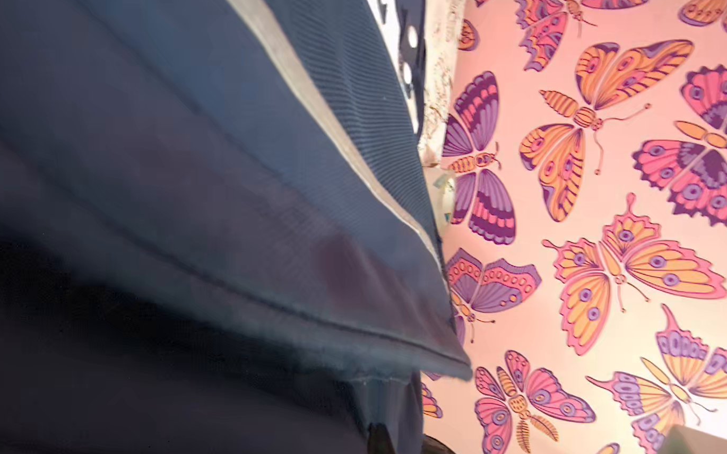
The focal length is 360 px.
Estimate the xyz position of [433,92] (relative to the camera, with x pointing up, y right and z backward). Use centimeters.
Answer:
(21.0, 11.6, -61.0)

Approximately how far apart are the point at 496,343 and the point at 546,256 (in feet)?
0.605

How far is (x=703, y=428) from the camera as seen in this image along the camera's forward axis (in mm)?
563

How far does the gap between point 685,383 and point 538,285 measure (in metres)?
0.252

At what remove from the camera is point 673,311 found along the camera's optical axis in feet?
1.930

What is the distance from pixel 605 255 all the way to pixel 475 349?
0.285 meters

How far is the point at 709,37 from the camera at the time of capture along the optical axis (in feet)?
1.954

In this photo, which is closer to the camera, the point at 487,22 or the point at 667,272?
the point at 667,272

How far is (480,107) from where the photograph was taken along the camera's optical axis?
0.747 m

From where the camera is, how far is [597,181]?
0.647 meters

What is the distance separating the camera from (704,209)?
1.906ft

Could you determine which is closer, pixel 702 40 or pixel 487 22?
pixel 702 40

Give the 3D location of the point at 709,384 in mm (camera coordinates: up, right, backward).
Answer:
(-233, 544, -564)

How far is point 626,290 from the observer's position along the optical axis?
617 millimetres

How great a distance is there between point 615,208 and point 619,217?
1.7 cm

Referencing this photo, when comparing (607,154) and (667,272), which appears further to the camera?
(607,154)

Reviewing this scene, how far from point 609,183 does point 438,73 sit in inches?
13.85

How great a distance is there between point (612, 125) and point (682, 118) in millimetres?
95

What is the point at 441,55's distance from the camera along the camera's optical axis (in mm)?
626

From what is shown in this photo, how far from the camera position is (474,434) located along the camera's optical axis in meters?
0.706

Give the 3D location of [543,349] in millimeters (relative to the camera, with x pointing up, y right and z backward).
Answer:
(-215, 334, -665)
